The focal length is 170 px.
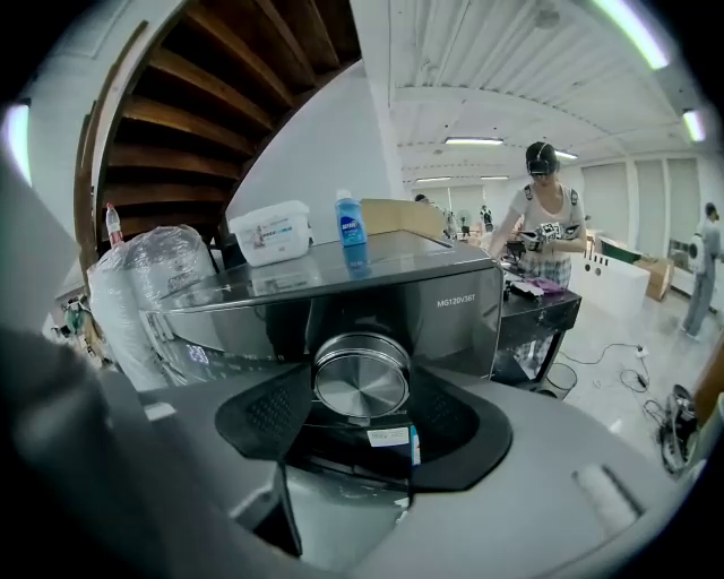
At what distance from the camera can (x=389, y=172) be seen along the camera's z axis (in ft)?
4.34

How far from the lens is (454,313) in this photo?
0.322 feet

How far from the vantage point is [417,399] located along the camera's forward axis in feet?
0.26

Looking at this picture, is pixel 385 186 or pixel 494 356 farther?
pixel 385 186

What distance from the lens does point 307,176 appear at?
134.0 centimetres

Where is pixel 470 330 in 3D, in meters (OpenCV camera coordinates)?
(0.072, 0.031, 0.100)

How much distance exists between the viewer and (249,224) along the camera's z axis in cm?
29.0

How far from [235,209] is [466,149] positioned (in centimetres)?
480.1

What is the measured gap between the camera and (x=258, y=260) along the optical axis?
320mm

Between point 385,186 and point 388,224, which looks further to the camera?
point 385,186

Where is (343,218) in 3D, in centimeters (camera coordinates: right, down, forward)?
(-3.7, -13.1, 32.5)

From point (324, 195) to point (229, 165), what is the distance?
0.97 metres

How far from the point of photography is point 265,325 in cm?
11.0

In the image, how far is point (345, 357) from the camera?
91 millimetres

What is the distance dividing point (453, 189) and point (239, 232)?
5.90 meters

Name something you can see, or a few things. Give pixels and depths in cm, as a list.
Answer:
- dial (362, 382): 9.4 cm
- blue bottle (352, 217): 32.4 cm
- washing machine (457, 303): 9.7 cm
- white tub (270, 232): 29.7 cm

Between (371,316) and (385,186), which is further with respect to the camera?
(385,186)

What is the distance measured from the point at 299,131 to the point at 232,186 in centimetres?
86.1
